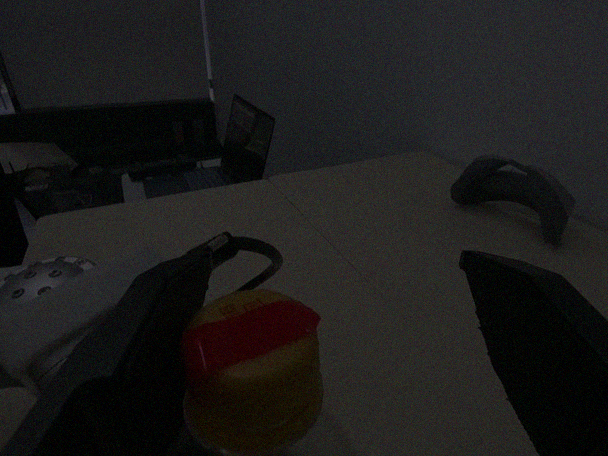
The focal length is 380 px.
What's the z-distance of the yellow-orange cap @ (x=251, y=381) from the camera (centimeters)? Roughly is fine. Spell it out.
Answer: Seven centimetres.
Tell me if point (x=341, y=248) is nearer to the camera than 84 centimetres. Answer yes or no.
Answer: Yes.
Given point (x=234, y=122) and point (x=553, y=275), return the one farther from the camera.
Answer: Point (x=234, y=122).
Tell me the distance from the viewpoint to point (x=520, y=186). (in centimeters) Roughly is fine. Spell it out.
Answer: Fifty-three centimetres.
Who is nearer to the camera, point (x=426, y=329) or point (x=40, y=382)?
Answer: Point (x=40, y=382).
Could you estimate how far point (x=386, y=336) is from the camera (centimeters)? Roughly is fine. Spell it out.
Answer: Thirty-seven centimetres.
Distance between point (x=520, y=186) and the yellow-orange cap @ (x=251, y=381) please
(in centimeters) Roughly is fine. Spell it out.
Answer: Fifty-seven centimetres.
